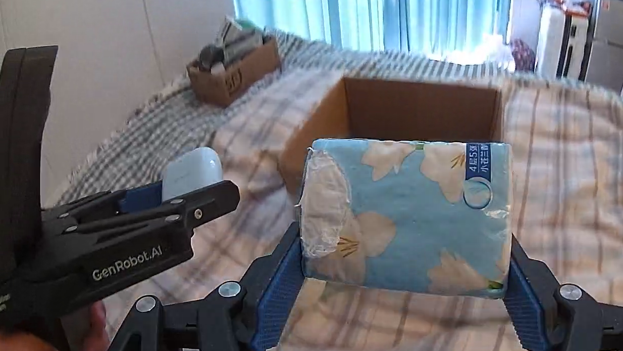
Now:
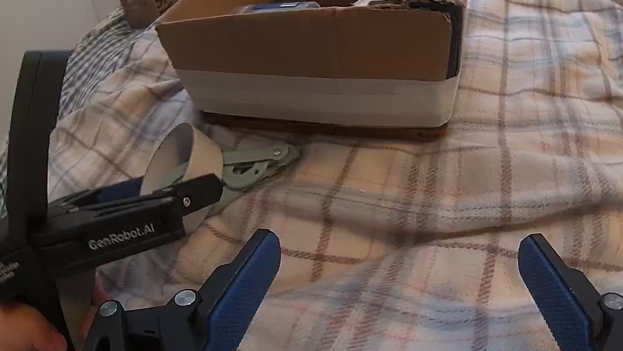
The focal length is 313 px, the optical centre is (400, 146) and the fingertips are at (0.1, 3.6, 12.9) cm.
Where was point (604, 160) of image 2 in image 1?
[580, 277]
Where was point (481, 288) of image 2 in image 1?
[494, 350]
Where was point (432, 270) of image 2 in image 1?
[467, 341]
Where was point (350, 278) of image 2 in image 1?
[422, 345]
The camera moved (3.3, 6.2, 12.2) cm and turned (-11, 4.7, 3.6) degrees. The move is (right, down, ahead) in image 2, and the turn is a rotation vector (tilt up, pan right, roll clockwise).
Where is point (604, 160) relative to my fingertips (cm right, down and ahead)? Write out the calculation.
Match in image 1: (580, 277)
Lens distortion: too large to triangulate
Depth ≈ 17.7 cm
Right of the camera ≈ 13.6 cm
Down from the camera ≈ 0.9 cm
Offset = (right, down, depth) − fingertips = (13.6, 0.9, 17.7) − (0.1, 3.6, 12.9) = (13.5, -2.7, 4.8) cm
Would closing now pinch that exact spot? no
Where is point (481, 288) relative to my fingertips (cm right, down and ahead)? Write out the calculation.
Match in image 1: (494, 350)
Lens distortion: too large to triangulate
Depth ≈ 13.5 cm
Right of the camera ≈ 3.8 cm
Down from the camera ≈ 6.8 cm
Offset = (right, down, depth) − fingertips = (3.8, 6.8, 13.5) − (0.1, 3.6, 12.9) = (3.7, 3.2, 0.6) cm
Would closing now pinch that exact spot? no
